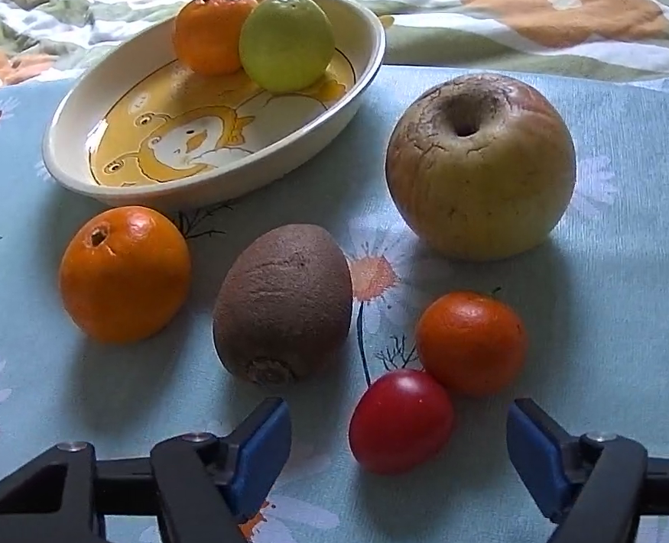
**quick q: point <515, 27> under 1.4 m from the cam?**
yes

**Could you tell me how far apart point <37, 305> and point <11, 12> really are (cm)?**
About 110.1 cm, straight-line.

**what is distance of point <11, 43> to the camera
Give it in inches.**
It's 38.6 in away.

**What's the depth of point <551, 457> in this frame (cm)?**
It's about 9.4 cm away.

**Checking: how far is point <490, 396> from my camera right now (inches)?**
The camera is 7.4 in from point <490, 396>.

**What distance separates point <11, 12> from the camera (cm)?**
Roughly 100.5 cm from the viewpoint.

